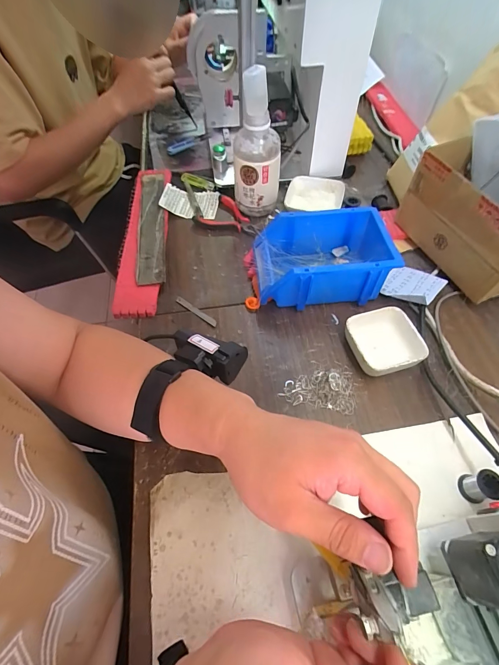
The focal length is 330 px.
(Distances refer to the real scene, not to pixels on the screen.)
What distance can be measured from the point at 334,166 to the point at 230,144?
359 mm

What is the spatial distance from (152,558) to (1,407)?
193mm

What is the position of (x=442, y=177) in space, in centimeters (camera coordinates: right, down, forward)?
(26.1, -21.0, 44.5)

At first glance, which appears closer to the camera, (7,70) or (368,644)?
(368,644)

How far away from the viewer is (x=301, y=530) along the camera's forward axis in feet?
0.664

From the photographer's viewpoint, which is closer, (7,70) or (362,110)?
(7,70)

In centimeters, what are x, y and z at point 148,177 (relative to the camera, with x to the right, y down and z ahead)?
(-19.6, -30.1, 63.7)

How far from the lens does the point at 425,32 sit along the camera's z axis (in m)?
0.663

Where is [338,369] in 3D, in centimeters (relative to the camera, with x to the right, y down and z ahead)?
(11.2, 4.7, 41.6)

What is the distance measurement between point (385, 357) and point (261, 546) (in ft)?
0.835

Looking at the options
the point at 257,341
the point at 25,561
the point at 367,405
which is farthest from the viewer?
the point at 257,341

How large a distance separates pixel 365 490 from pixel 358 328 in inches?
10.56

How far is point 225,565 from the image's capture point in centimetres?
31.1

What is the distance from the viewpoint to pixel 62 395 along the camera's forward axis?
0.326m

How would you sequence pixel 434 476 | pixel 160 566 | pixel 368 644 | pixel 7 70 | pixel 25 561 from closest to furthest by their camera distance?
pixel 368 644 → pixel 25 561 → pixel 160 566 → pixel 434 476 → pixel 7 70

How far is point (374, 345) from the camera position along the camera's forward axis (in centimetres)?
42.8

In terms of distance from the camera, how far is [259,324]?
1.522 feet

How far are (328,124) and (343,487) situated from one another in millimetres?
817

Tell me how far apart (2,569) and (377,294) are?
0.485m

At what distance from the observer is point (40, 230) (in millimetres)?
771

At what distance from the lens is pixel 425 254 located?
0.520 meters

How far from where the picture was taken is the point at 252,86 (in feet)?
1.570

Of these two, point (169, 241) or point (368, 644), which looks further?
point (169, 241)
